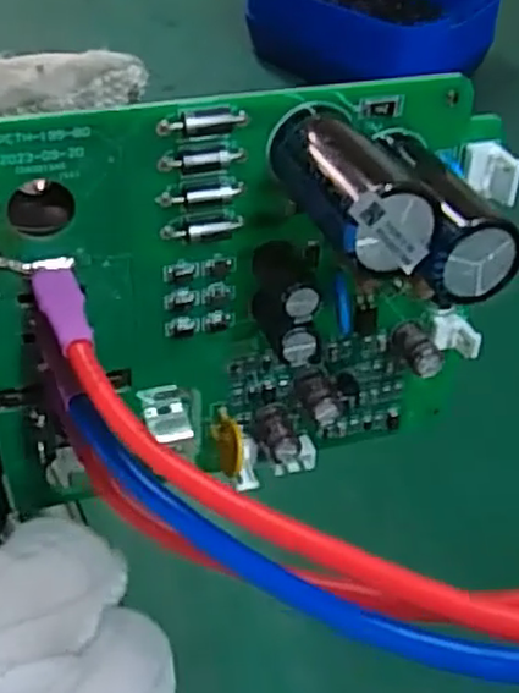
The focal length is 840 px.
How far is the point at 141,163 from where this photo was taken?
6.06 inches

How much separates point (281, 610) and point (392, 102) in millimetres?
301

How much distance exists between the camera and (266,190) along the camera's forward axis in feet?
0.548

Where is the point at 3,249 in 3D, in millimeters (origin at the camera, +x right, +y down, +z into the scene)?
(-49, -19, 156)

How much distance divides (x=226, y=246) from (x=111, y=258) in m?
0.024

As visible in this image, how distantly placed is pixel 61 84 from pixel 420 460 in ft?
1.125

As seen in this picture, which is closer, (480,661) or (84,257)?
(480,661)

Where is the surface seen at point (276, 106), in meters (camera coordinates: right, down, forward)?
(0.003, -0.046, 0.156)

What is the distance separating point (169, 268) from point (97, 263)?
0.59 inches

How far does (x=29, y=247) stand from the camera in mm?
158

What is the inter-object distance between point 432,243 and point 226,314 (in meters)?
0.056

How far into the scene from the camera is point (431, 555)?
0.419 meters

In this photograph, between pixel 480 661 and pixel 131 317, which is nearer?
pixel 480 661

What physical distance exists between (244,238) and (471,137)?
5.2cm

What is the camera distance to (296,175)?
165 mm

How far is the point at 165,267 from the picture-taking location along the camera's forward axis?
17.0 centimetres

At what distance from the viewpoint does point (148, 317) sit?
6.95 inches

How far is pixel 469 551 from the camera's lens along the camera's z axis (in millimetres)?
423

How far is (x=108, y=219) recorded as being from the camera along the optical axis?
15.9cm

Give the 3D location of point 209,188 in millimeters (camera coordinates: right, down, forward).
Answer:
(-10, -31, 158)
